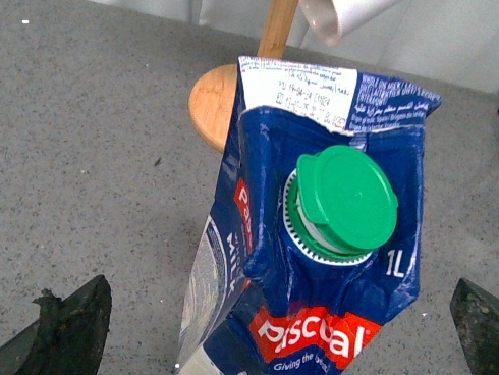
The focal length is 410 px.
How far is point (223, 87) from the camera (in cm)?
41.4
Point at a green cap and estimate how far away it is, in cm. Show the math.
Position in the image: (347, 196)
Opposite edges: (323, 150), (358, 257)
Span in the image = √((358 - 323)² + (257 - 150)²) = 113 px
Physical span ≈ 3.0 cm
Distance = focal length × physical span / span in the image = 410 × 3.0 / 113 = 10.9 cm
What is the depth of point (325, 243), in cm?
11.1
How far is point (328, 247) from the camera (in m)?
0.112
